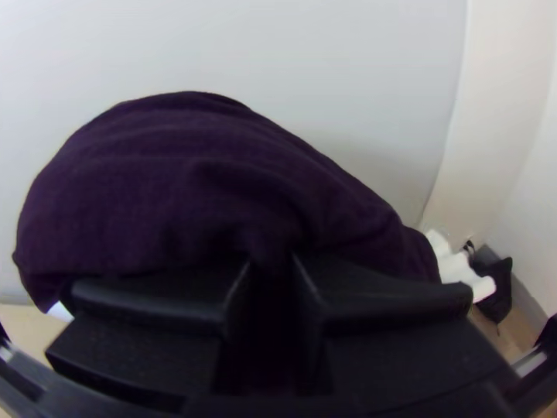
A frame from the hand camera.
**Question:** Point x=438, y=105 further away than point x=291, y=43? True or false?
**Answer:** True.

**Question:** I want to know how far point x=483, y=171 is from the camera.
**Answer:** 21.1 in.

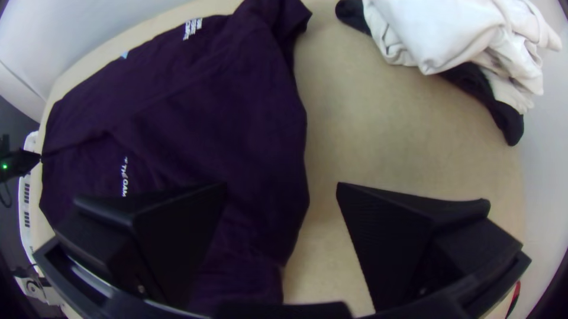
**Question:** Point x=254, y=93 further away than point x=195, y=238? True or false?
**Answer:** True.

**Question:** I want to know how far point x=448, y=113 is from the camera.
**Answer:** 6.8 in.

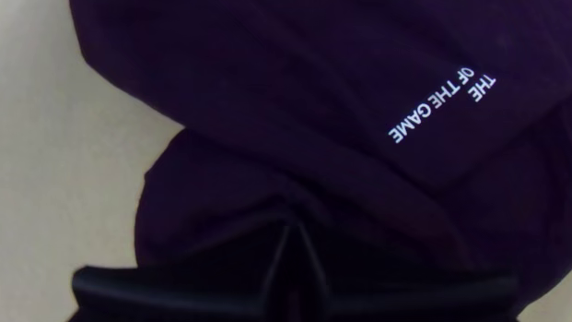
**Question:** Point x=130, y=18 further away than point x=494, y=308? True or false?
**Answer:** True.

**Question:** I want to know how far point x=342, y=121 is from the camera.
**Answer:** 5.4 in.

